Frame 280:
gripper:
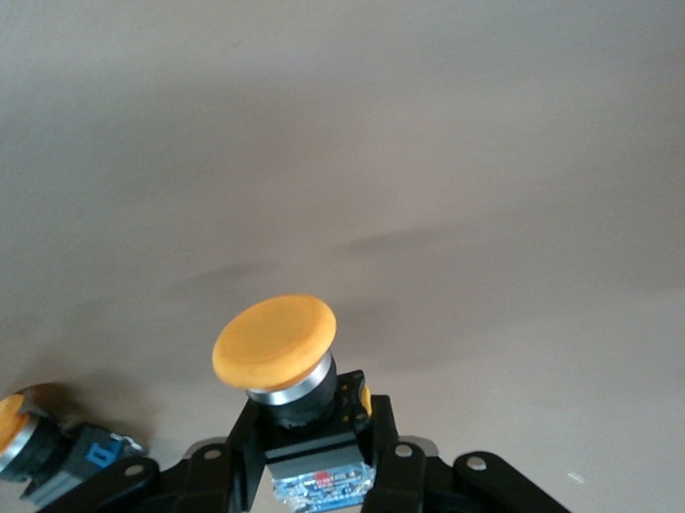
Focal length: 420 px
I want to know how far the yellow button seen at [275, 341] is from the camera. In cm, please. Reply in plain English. Depth: 12.4 centimetres.
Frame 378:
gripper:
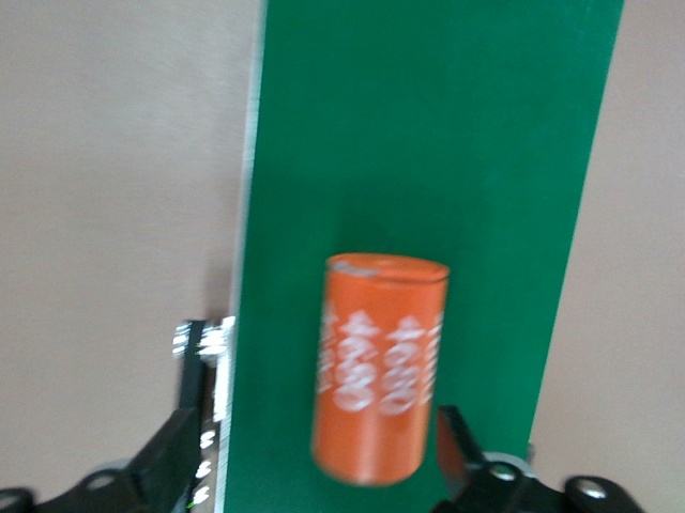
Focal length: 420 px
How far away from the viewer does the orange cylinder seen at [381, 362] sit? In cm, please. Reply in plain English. About 14.4 centimetres.
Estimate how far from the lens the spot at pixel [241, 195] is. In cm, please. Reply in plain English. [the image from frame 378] Looks like 23.1 centimetres.
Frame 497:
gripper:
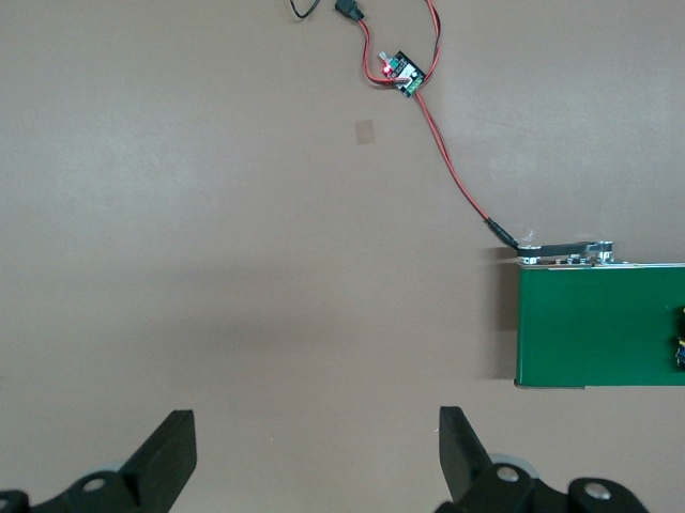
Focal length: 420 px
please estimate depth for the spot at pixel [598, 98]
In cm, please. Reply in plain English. Around 51.9 centimetres.
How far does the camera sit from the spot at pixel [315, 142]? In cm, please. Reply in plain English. The spot at pixel [315, 142] sits about 55.7 centimetres away.
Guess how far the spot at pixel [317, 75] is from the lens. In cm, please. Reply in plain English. The depth is 54.3 centimetres.
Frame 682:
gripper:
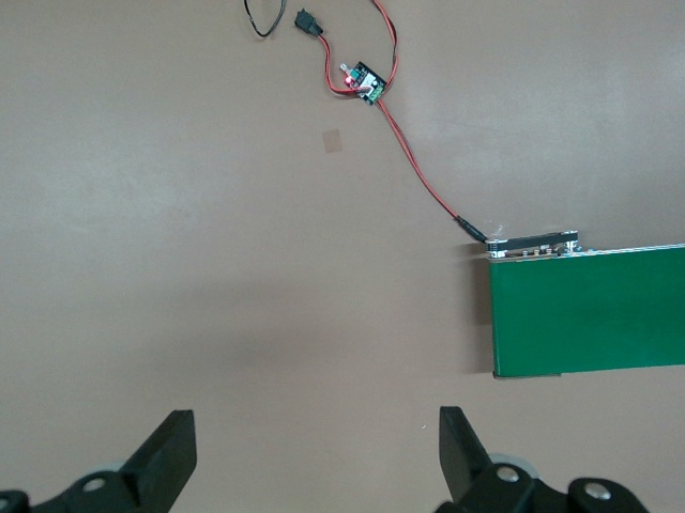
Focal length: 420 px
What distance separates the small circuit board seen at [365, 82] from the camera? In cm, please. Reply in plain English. Roughly 54.7 centimetres.
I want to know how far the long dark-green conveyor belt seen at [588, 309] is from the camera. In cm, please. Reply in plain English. Somewhere near 50.7 centimetres.
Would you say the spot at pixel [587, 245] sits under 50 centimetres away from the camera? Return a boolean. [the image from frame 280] true
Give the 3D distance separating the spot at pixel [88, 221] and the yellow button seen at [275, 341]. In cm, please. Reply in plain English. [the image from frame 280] Somewhere around 10.4 centimetres.
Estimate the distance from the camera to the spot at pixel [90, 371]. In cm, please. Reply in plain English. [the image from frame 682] Close to 64.5 centimetres.
